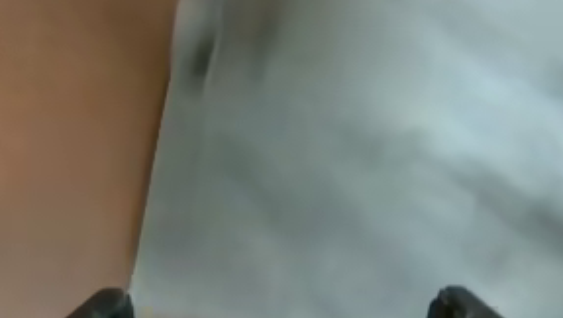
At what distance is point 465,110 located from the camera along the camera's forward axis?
301 millimetres

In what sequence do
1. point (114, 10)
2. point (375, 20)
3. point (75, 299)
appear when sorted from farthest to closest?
point (375, 20), point (114, 10), point (75, 299)

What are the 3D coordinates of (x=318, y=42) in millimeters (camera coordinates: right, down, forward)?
(17, -54, 292)

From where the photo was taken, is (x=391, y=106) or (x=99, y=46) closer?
(x=99, y=46)

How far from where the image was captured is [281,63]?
0.938 feet

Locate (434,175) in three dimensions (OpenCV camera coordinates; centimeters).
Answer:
(7.0, 0.7, 29.2)

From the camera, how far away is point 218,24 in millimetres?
283

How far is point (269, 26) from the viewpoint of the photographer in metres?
0.288

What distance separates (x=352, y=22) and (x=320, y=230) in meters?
0.098

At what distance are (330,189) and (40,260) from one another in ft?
0.399

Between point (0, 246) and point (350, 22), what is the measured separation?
17.7cm

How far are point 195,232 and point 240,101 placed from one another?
0.195 feet

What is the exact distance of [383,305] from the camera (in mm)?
278

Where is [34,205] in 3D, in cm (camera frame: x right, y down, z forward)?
(-9.8, 1.8, 25.5)

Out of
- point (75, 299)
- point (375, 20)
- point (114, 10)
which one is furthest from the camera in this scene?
point (375, 20)

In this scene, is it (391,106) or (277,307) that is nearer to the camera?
(277,307)

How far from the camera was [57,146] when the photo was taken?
0.261 meters

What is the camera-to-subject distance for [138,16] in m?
0.276

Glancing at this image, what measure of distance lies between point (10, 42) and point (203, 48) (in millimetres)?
80

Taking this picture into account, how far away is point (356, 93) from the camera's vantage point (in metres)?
0.291

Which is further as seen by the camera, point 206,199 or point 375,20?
point 375,20

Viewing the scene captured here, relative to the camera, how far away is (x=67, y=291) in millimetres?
253

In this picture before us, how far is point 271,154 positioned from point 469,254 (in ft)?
0.327
